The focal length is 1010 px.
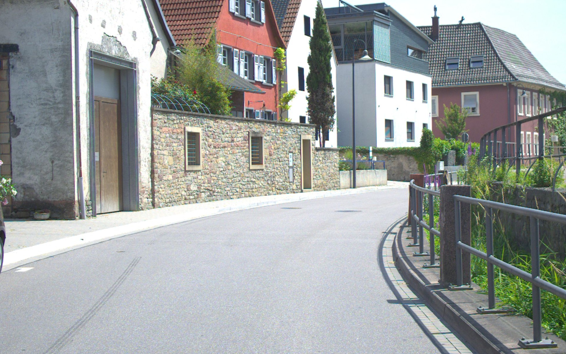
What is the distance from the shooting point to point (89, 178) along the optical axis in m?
24.6

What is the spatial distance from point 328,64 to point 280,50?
2.47 m

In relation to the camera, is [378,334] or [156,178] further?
[156,178]

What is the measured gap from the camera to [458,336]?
9076 millimetres

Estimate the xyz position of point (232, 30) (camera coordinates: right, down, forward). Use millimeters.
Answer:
(-2094, -5970, 41679)

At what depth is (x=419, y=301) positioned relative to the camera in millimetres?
11375

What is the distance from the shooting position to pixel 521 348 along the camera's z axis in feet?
25.2

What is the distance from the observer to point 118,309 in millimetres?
10500

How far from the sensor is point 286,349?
8311 millimetres

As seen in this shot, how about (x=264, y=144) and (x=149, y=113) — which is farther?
(x=264, y=144)

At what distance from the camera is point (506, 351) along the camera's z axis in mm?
7640

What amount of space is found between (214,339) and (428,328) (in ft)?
6.79

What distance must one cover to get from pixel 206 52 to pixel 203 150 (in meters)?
4.43

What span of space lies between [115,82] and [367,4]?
1628 inches

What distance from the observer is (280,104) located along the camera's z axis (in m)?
46.8

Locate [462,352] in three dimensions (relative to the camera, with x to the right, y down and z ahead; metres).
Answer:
(1.46, 1.42, 8.23)

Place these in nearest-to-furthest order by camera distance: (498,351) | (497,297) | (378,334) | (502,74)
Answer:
(498,351)
(378,334)
(497,297)
(502,74)

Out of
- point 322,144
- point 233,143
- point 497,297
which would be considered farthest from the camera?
point 322,144

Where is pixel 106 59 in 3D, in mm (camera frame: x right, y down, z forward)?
(-4565, -3023, 26166)

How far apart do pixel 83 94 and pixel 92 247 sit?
7.22 metres

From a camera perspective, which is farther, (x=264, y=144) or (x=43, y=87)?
(x=264, y=144)

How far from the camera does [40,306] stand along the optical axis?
10751 millimetres

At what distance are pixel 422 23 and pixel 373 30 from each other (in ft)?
11.2
